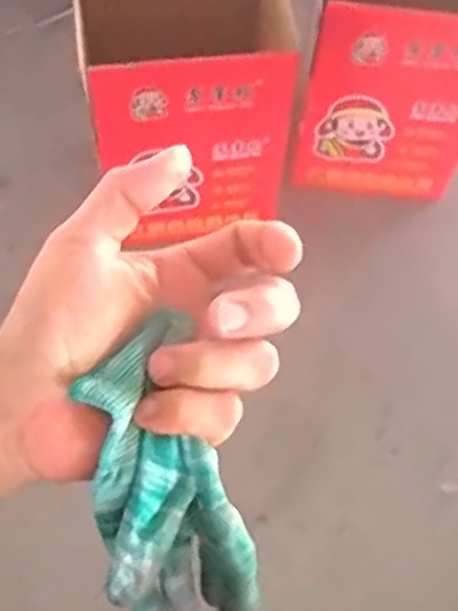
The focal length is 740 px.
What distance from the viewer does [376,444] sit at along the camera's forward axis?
4.903ft

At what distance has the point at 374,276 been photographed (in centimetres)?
168.6

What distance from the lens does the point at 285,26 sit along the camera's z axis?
1.651 m

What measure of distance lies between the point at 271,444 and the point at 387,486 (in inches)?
9.68

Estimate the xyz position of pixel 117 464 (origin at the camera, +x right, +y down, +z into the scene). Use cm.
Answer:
(-4.6, 6.6, 30.3)

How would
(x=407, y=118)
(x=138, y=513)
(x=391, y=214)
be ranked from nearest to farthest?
(x=138, y=513), (x=407, y=118), (x=391, y=214)

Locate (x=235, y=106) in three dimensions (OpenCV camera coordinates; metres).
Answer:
(0.013, -0.360, 1.378)

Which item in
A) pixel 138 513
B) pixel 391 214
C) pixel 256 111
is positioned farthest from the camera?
pixel 391 214

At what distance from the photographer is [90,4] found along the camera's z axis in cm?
146.4

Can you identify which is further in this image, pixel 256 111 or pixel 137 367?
pixel 256 111

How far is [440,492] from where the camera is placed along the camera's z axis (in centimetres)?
145.1

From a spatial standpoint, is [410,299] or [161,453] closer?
[161,453]

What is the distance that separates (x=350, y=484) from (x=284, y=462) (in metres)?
0.140

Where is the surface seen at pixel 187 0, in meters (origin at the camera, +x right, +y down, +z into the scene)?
(-0.083, -0.614, 1.547)

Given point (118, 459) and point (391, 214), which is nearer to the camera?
point (118, 459)

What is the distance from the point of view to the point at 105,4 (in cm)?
147.6

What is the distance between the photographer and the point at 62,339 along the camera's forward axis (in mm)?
301

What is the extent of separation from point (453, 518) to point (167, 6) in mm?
1165

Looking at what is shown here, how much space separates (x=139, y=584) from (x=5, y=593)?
1162 mm

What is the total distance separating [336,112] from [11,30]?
0.949m

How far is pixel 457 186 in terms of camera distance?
1796 mm

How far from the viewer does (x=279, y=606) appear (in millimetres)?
1322

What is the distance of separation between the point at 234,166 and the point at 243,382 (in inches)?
49.98
